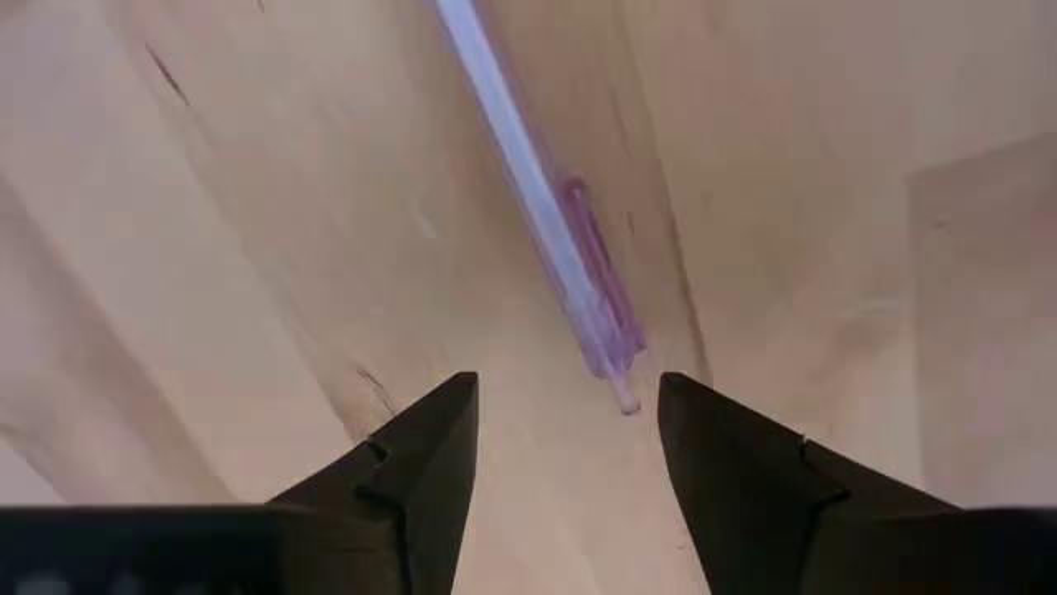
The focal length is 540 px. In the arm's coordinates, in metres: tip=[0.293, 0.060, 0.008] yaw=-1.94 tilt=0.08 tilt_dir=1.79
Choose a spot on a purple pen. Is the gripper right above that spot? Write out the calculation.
Purple pen: pixel (537, 215)
Where the gripper would land: (575, 360)
Error right in the image ≈ -0.009 m
Error up in the image ≈ 0.033 m
Image right, in the arm's axes = (cos(yaw), sin(yaw)) = (cos(-1.94), sin(-1.94)) = (-0.361, -0.933)
Image up, in the arm's axes = (-sin(yaw), cos(yaw)) = (0.933, -0.361)
Move = error right * image right + error up * image up = -0.009 * (-0.361, -0.933) + 0.033 * (0.933, -0.361) = (0.034, -0.004) m
New position = tip + move = (0.293, 0.060) + (0.034, -0.004) = (0.327, 0.056) m
Distance to move = sqrt(0.034^2 + (-0.004)^2) = 0.034 m
Lined up (within 0.02 m)? 0.034 >= 0.02, so no
